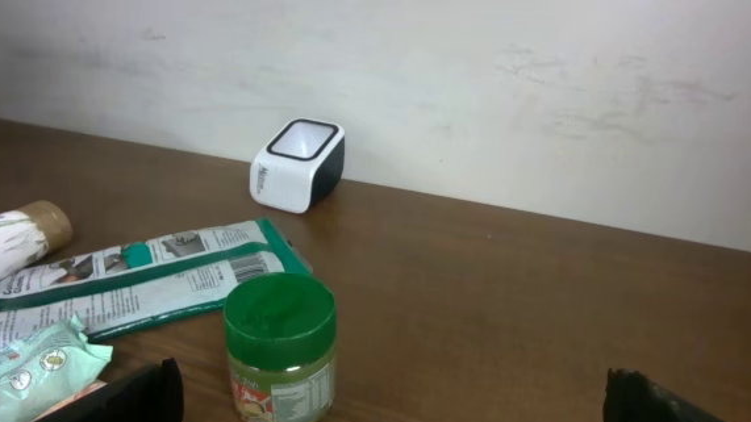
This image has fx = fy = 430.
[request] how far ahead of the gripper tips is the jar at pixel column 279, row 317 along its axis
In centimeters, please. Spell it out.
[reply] thirteen centimetres
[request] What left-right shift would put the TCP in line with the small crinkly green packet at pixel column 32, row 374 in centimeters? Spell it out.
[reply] twenty-one centimetres left
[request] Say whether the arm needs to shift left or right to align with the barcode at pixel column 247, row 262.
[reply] left
